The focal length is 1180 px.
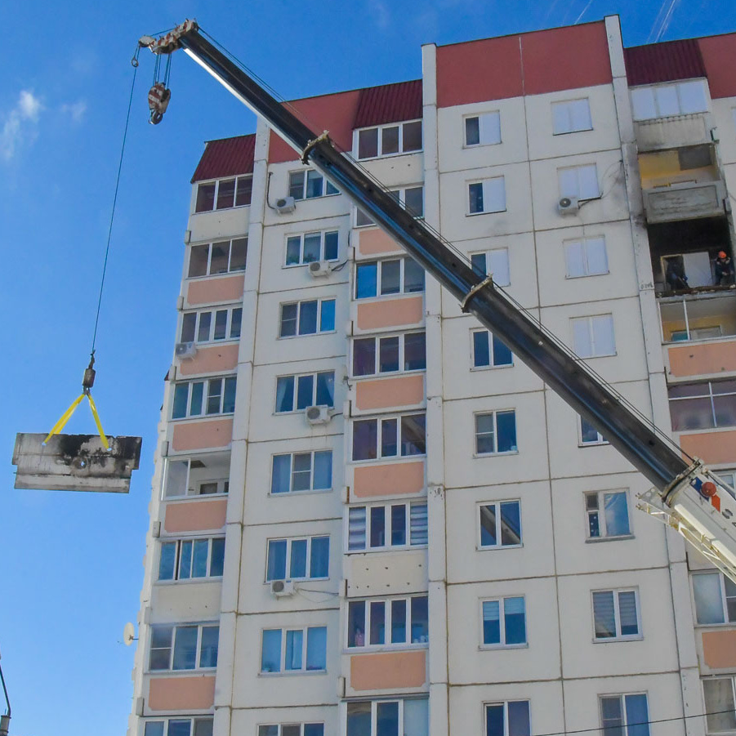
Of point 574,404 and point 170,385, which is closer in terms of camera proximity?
point 574,404

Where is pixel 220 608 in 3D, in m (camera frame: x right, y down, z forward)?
(-4.32, 7.08, 34.50)

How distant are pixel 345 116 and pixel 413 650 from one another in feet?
64.7

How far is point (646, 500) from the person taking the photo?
74.1ft

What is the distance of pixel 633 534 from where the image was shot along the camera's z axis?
32.1m

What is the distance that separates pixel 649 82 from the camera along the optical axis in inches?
1551

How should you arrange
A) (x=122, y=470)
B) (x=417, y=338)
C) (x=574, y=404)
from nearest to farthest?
1. (x=574, y=404)
2. (x=122, y=470)
3. (x=417, y=338)

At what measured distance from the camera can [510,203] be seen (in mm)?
38357

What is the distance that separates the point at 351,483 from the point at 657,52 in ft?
60.1

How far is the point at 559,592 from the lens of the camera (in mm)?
31893

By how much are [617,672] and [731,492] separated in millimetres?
10202

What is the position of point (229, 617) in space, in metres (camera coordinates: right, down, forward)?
(-4.05, 7.29, 34.21)

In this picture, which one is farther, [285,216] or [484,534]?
[285,216]

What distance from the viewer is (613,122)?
1523 inches

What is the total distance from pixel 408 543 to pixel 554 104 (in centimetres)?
1586

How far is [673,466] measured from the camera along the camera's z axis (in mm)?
22338

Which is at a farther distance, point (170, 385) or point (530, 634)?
point (170, 385)

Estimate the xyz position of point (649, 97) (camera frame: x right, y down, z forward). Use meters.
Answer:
(9.28, -8.93, 39.08)

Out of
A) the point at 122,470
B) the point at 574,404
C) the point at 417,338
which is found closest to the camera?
the point at 574,404

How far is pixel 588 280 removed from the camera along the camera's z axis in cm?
3620

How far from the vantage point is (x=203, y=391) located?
38.9m

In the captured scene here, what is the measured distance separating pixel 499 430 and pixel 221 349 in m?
10.2

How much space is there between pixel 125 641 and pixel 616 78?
951 inches
